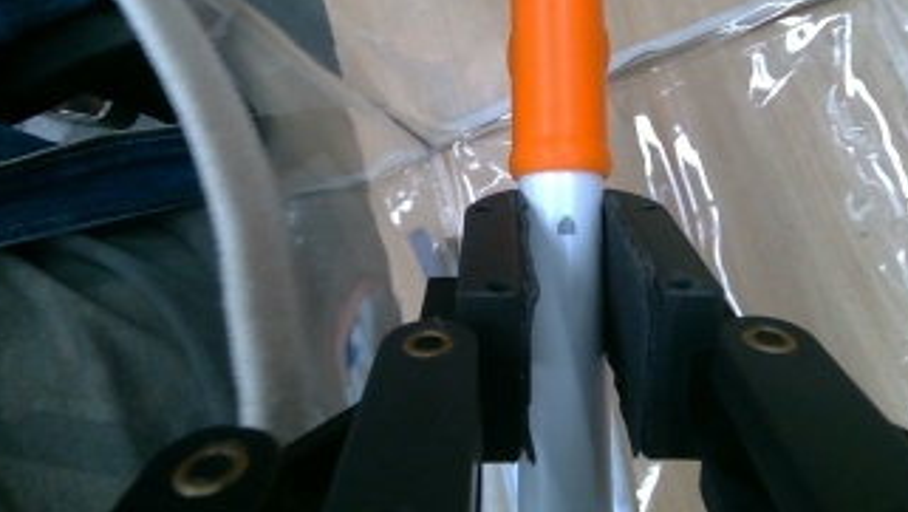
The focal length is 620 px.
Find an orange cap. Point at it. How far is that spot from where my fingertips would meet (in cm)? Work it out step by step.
Where the fingertips would meet: pixel (556, 233), depth ≈ 11.2 cm
Orange cap: pixel (555, 38), depth ≈ 11.3 cm
Ahead = object depth - fingertip depth = 11.3 - 11.2 = 0.1 cm
Right of the fingertips ≈ 0.0 cm
Down from the fingertips ≈ -3.6 cm
Straight-line distance = √(ahead² + right² + down²) = √(0.1² + 0.0² + (-3.6)²) = 3.6 cm
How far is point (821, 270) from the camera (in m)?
0.234
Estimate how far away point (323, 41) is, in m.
0.314
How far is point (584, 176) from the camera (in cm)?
10.6
